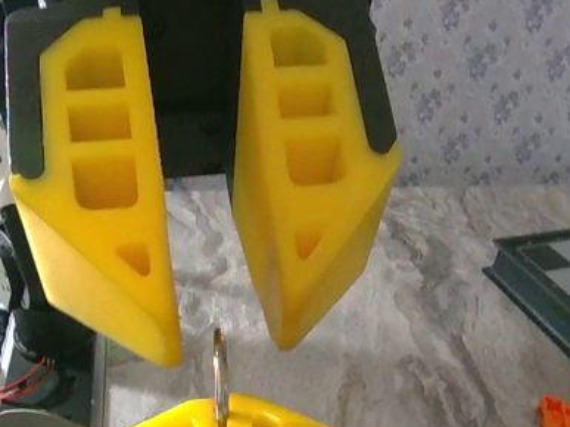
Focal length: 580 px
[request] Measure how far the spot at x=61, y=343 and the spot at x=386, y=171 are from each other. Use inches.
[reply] Approx. 16.5 in.
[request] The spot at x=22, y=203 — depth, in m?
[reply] Approx. 0.092 m.
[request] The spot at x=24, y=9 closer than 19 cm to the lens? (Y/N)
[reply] Y.
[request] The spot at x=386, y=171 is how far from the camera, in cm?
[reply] Approx. 10.7 cm.
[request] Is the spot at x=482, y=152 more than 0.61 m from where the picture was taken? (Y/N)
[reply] Y.
